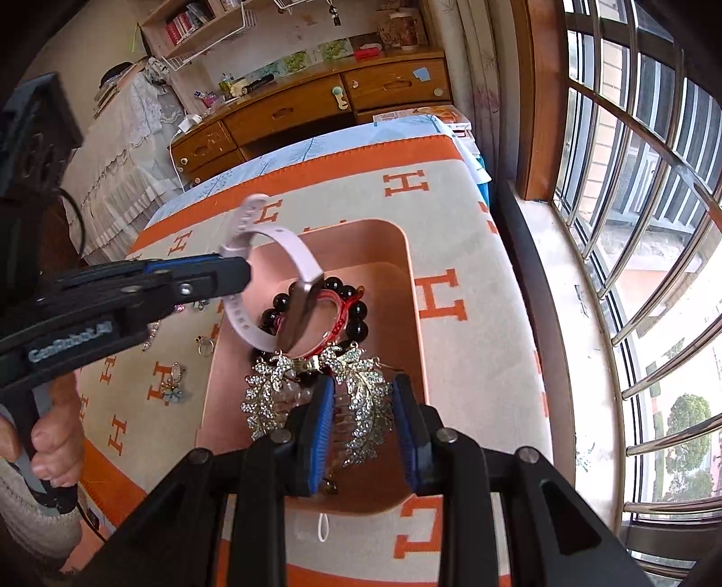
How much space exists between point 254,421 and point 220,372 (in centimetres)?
5.2

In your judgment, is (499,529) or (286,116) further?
(286,116)

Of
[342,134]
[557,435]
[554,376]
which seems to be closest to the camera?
[342,134]

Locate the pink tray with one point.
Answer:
(403, 253)

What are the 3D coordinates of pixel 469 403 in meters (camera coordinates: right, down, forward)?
(0.063, 0.054, 0.147)

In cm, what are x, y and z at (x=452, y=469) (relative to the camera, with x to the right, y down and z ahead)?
(2.5, 4.3, 6.4)

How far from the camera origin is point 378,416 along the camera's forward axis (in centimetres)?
11.9

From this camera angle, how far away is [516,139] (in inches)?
23.70

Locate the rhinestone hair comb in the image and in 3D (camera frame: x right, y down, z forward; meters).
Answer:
(361, 397), at (0.000, 0.039, 0.120)

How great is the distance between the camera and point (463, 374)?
157 millimetres

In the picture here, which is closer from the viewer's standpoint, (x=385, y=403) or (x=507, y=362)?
(x=385, y=403)

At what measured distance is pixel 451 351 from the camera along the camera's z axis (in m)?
0.166

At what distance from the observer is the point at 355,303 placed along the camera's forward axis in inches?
7.42

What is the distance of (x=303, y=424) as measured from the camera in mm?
86

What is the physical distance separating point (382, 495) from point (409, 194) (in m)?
0.257

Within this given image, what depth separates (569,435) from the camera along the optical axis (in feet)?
1.257

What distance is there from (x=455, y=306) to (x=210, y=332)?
8.54 inches

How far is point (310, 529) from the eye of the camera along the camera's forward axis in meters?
0.104

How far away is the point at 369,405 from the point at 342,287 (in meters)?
0.100
